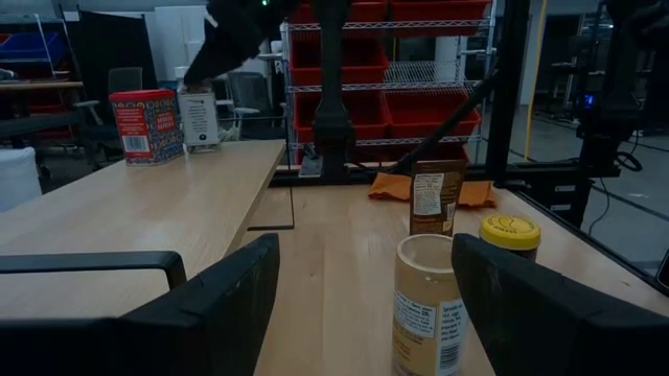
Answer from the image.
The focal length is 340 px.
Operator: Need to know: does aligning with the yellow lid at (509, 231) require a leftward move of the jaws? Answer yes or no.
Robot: no
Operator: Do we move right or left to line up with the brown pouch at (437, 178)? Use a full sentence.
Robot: Relative to my fingers, the brown pouch at (437, 178) is on my right.
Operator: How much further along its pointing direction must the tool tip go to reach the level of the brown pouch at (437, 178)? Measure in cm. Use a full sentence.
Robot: Along where the gripper points, the separation between its tips and the brown pouch at (437, 178) is 34.3 cm.
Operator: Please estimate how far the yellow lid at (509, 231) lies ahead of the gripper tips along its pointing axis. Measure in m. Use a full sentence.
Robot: Looking down the gripper's axis, the fingertips are behind the yellow lid at (509, 231) by 0.168 m.
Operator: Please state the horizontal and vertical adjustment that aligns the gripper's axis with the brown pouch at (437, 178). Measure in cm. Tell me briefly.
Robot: It's 12.5 cm to the right and 8.5 cm down.
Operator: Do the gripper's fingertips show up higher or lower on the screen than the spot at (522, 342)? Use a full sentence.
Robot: The gripper's fingertips are higher in the photo.
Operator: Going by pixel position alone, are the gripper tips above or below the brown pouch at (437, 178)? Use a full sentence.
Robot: The gripper tips appear below the brown pouch at (437, 178) in the image.
